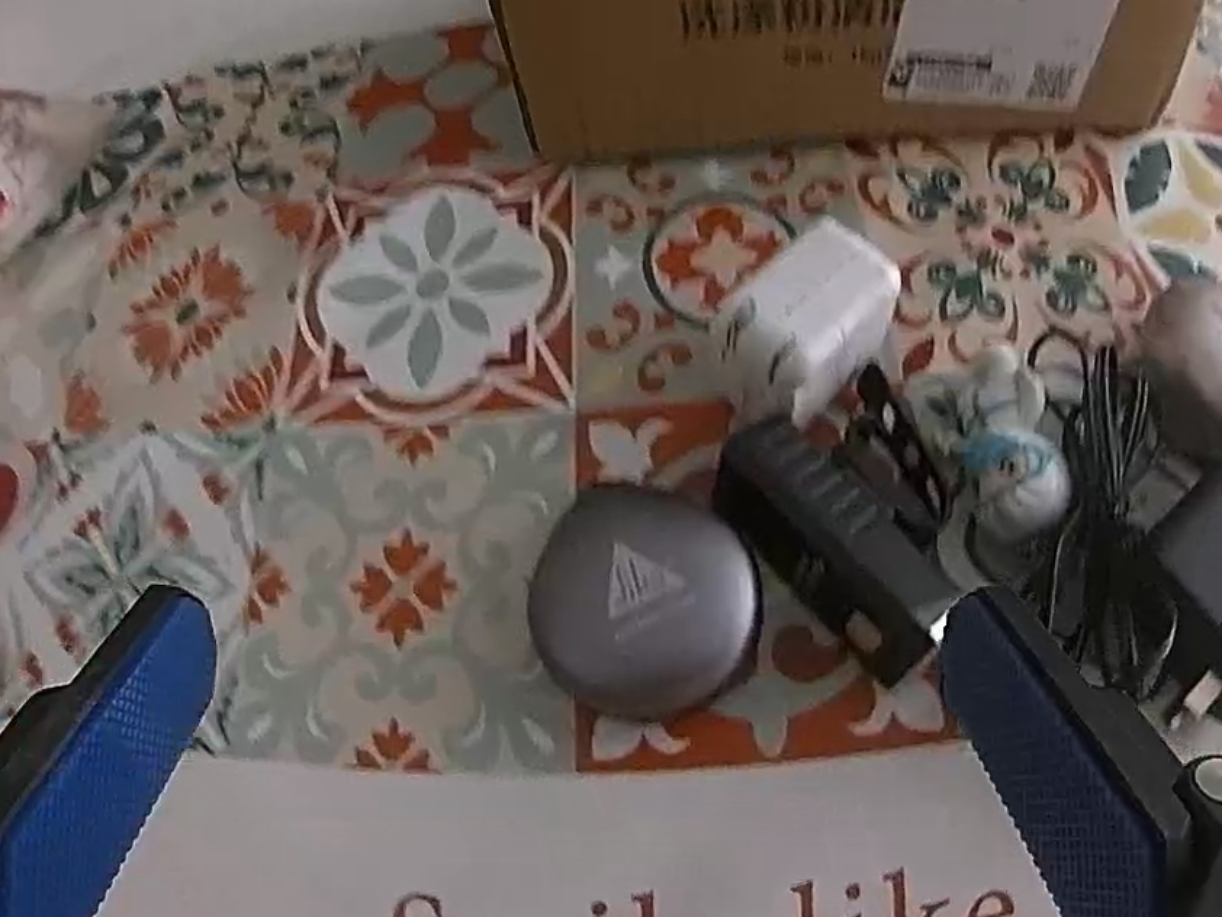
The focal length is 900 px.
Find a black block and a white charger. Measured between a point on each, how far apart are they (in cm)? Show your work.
Black block: at (826, 539), depth ≈ 19.2 cm
White charger: at (807, 306), depth ≈ 20.6 cm
Difference across the image ≈ 5.3 cm
Depth difference = 20.6 − 19.2 = 1.4 cm
Distance = √(difference across the image² + depth difference²) = √(5.3² + 1.4²) = 5.5 cm
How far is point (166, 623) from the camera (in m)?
0.100
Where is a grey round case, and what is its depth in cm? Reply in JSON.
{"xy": [642, 598], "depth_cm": 19.0}
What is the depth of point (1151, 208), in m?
0.261
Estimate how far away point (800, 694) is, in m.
0.199
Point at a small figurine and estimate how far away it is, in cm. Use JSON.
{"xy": [1000, 436], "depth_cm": 20.2}
